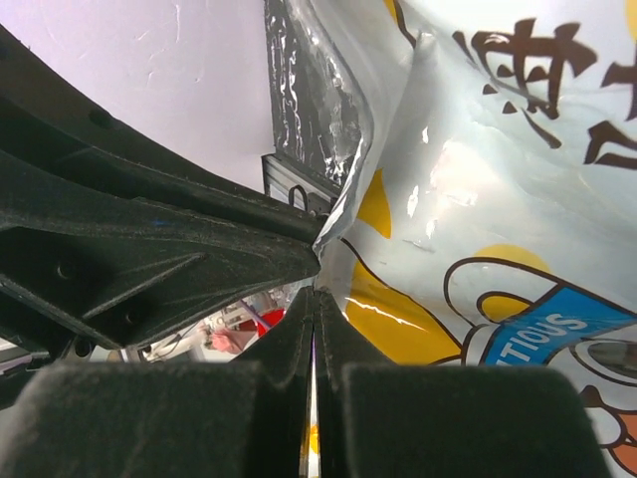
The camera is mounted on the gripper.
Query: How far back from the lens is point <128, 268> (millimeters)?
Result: Its depth is about 130 millimeters.
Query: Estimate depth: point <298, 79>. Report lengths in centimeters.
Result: Its depth is about 64.7 centimeters.
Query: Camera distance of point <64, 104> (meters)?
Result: It's about 0.121 meters away.
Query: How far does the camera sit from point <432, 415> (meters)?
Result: I'd estimate 0.031 meters.
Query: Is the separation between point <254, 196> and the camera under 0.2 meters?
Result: yes
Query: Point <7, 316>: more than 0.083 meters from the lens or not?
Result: yes
